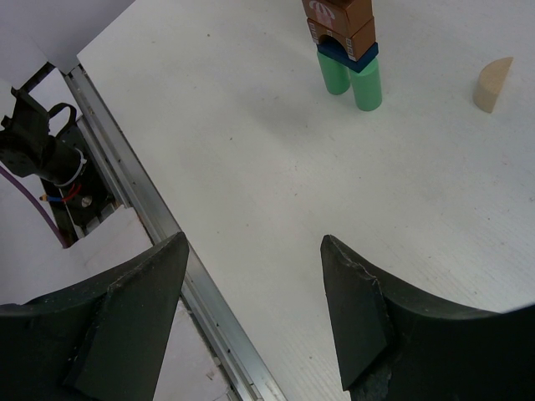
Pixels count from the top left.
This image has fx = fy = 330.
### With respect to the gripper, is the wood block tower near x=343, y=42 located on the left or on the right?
right

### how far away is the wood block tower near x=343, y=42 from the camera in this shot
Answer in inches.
11.9 inches

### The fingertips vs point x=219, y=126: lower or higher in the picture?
lower

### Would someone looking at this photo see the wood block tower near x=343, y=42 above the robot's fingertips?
yes

